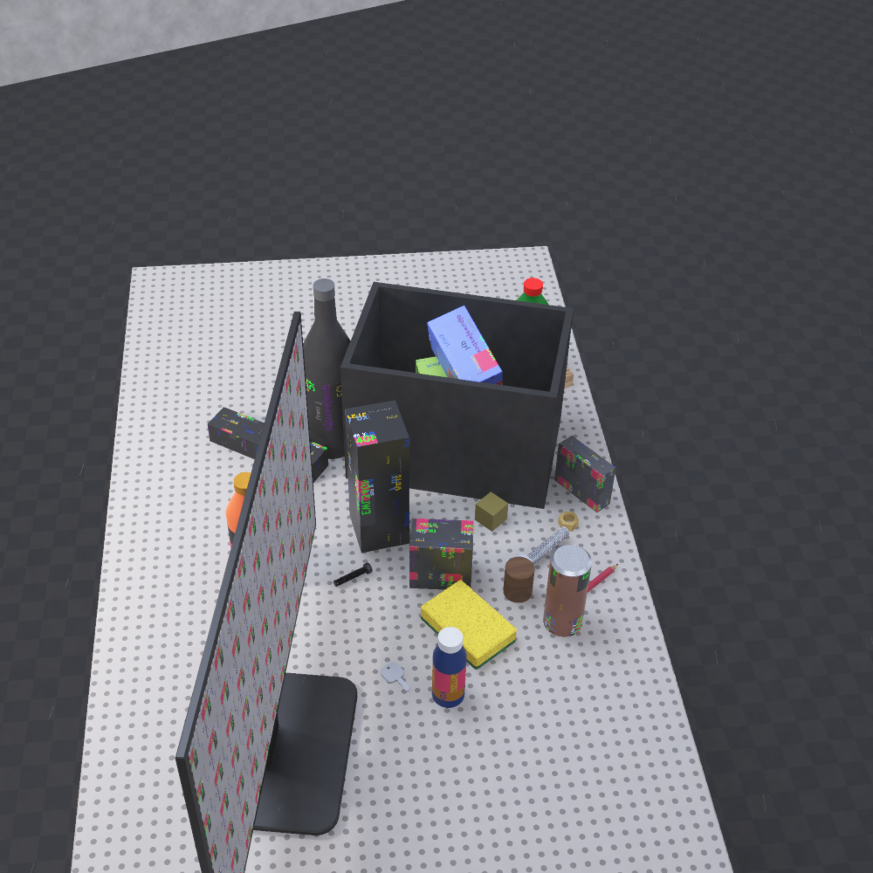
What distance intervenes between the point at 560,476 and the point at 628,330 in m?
1.41

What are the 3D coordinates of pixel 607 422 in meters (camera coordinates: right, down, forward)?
(0.400, -0.032, 2.978)

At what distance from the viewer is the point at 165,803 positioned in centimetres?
151.2

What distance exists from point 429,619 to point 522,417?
0.30 metres

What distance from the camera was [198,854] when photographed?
45.27 inches

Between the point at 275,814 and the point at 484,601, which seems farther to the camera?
the point at 484,601

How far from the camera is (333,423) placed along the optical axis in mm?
1884

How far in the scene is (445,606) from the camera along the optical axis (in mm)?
1699

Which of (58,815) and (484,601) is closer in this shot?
(484,601)

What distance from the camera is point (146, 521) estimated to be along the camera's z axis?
1.84m

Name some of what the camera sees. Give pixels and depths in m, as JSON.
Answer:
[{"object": "box", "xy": [440, 553], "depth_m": 1.701}, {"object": "block", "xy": [491, 512], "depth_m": 1.815}]

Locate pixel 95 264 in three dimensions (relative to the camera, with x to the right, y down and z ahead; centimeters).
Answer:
(-90.9, -45.7, 338.9)

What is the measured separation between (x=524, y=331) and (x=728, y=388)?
1.31 meters

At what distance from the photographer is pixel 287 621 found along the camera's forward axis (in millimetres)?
1525

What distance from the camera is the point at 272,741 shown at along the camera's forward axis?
60.63 inches

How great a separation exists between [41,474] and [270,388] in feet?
3.28

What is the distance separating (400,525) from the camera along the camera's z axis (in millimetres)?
1782

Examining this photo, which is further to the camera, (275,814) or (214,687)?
(275,814)
